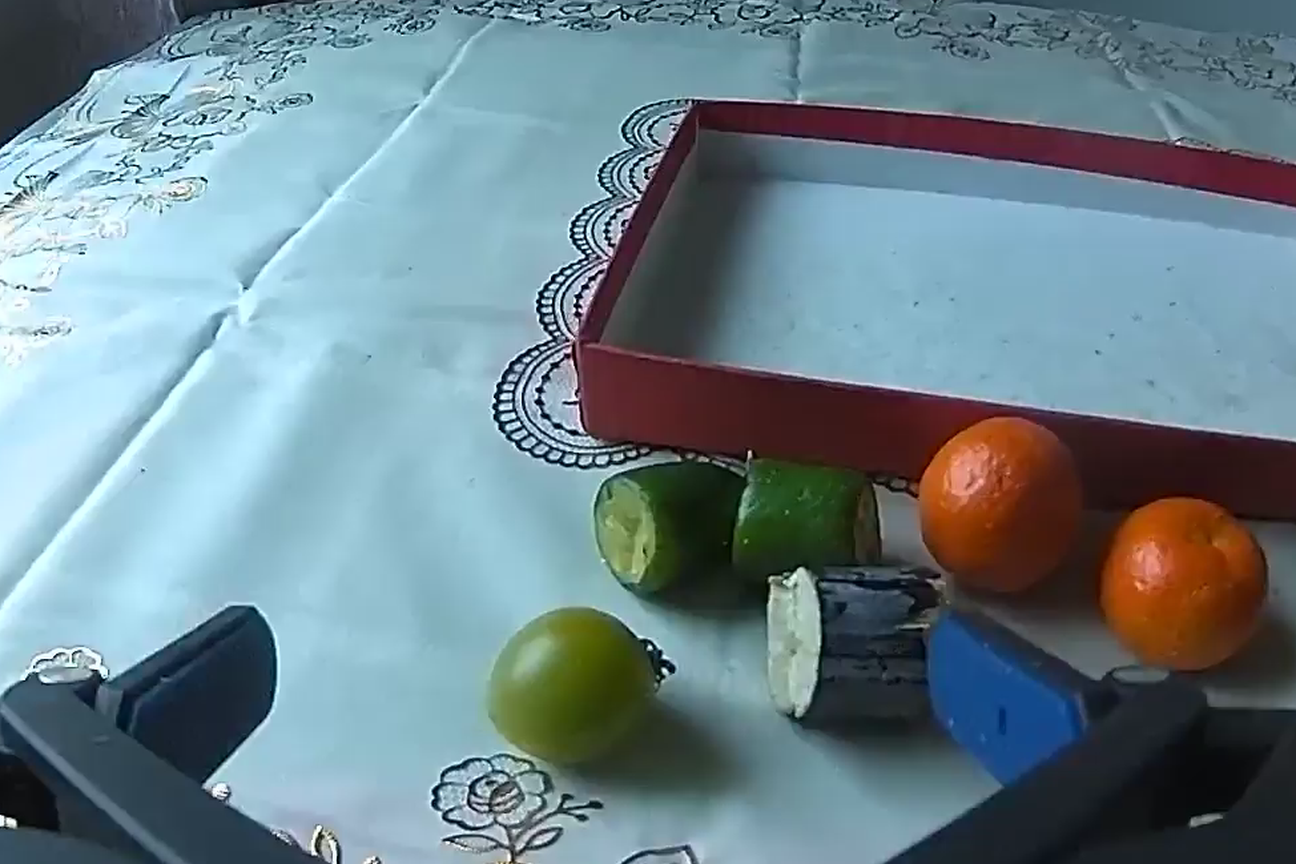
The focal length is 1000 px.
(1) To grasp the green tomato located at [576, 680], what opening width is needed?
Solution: 0.032 m
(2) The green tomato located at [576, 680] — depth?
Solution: 0.197 m
